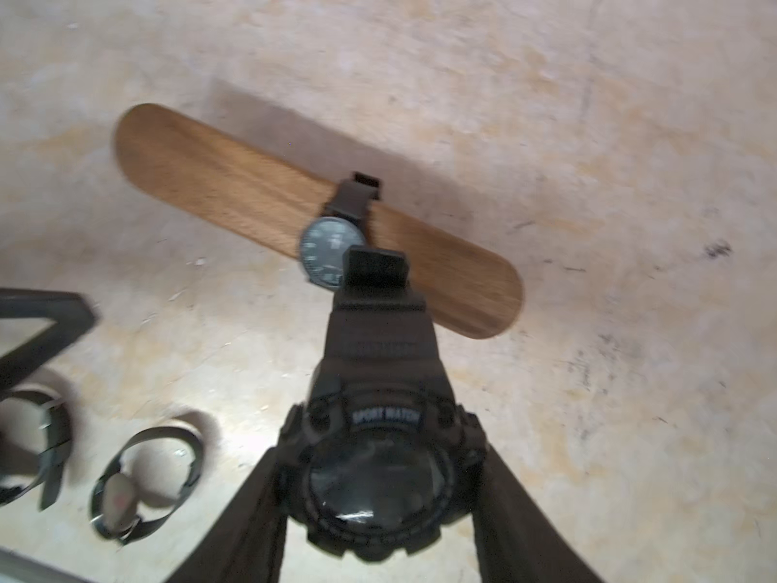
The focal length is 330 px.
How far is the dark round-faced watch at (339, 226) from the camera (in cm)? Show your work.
Physical size ≈ 2.8 cm
Edges: (321, 215), (366, 244)
Size in pixels = √((366 − 321)² + (244 − 215)²) = 54 px
Distance = focal length × physical size / size in pixels = 330 × 2.8 / 54 = 17.1 cm
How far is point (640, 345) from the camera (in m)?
0.273
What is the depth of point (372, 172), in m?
0.278
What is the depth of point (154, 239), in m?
0.270
